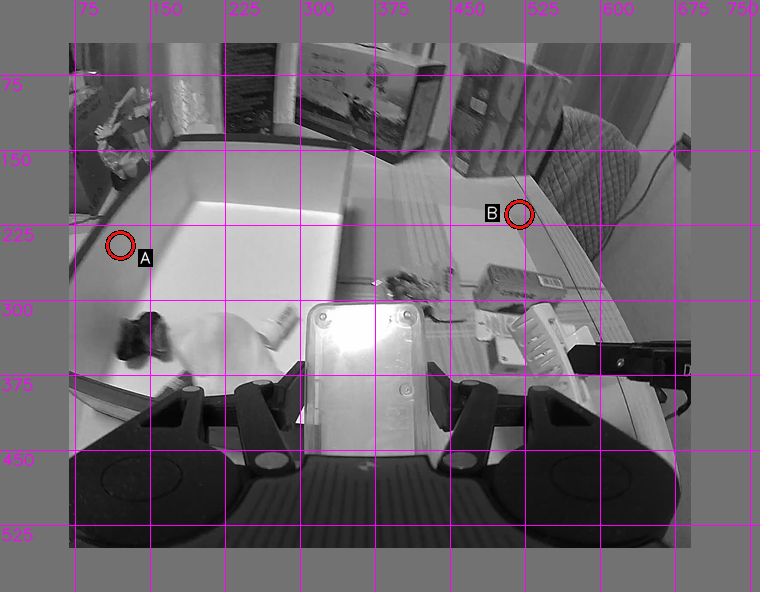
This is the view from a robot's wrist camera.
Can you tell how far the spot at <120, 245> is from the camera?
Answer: about 10.1in
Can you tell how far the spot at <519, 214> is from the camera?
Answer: about 21.9in
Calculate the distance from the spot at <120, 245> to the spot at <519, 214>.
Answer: about 24.5in
